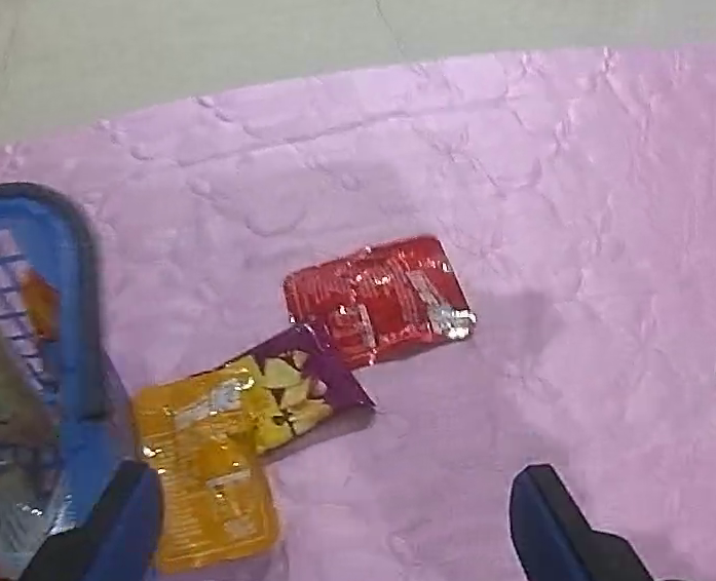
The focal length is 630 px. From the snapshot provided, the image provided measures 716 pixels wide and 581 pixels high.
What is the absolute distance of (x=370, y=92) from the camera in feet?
1.276

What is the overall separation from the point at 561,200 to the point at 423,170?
0.082m

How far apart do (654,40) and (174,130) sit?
3.814ft

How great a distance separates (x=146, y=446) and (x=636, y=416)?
233 mm

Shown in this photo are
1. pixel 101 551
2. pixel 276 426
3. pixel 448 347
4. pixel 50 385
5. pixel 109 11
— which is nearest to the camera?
pixel 101 551

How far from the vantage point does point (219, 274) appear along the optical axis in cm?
31.8

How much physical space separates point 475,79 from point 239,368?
248mm

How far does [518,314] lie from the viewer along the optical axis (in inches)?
12.22

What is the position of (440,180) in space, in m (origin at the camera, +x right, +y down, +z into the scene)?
(0.047, -0.063, 0.353)

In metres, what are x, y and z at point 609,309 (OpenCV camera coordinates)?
(0.132, 0.009, 0.313)

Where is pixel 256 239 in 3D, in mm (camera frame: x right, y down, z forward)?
(-54, -27, 330)

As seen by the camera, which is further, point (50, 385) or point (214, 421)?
point (214, 421)

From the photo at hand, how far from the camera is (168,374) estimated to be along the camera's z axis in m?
0.289

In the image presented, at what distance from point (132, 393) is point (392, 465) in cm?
12.6

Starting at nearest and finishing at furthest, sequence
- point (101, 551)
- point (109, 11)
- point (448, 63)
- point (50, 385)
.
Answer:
point (101, 551) < point (50, 385) < point (448, 63) < point (109, 11)

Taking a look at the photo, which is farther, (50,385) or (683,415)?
(683,415)

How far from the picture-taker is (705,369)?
11.63 inches

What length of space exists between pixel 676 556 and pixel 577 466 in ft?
0.220

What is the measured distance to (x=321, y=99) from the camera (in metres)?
0.385

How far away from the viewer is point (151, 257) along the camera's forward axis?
0.323m

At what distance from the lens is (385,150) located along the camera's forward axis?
364 millimetres

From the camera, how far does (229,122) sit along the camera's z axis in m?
0.374
